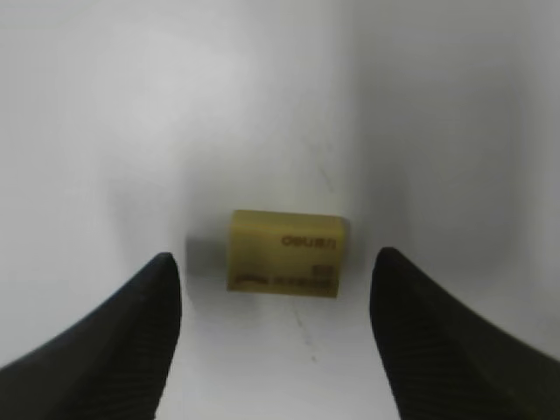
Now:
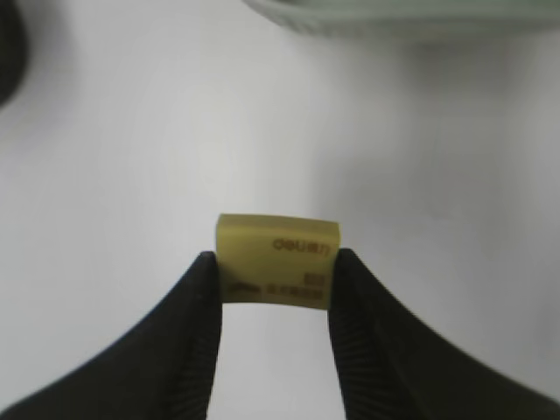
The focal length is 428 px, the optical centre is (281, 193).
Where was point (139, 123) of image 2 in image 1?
out of view
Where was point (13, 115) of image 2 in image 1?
out of view
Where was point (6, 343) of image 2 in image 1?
out of view
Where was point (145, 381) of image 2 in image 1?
on the gripper
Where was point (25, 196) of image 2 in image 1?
out of view
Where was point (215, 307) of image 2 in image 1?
on the gripper
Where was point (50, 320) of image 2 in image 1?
out of view
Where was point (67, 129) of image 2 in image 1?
out of view
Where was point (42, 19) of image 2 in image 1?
out of view
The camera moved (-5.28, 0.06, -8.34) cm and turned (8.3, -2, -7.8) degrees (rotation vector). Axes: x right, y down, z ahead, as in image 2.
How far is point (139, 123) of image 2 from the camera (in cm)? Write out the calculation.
Match in image 1: out of view, so can't triangulate
Depth by eye ≈ 19.9 cm
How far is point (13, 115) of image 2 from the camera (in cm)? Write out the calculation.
Match in image 1: out of view, so can't triangulate
Depth by eye ≈ 20.2 cm
